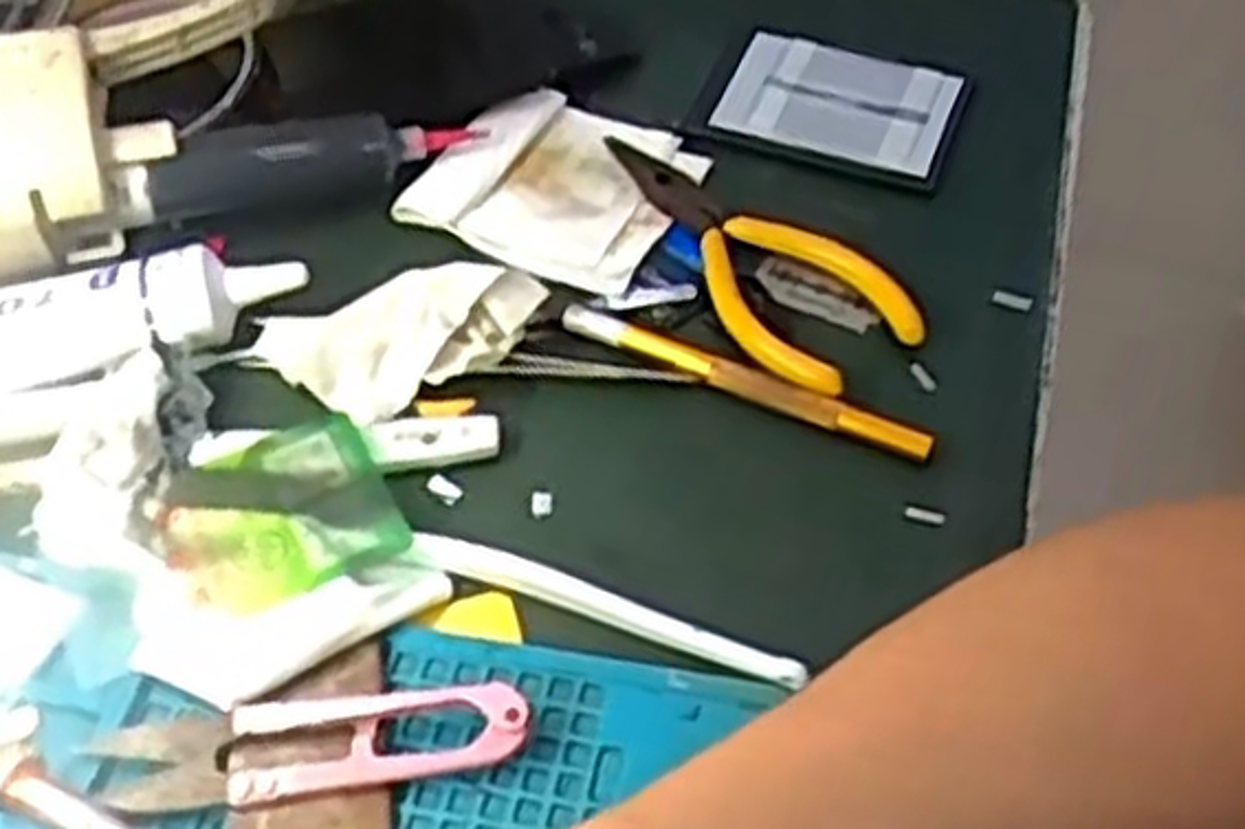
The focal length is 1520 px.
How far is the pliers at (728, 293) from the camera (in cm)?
48.0
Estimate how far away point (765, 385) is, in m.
0.436
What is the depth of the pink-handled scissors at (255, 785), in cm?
35.7
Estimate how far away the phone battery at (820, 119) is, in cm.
52.8
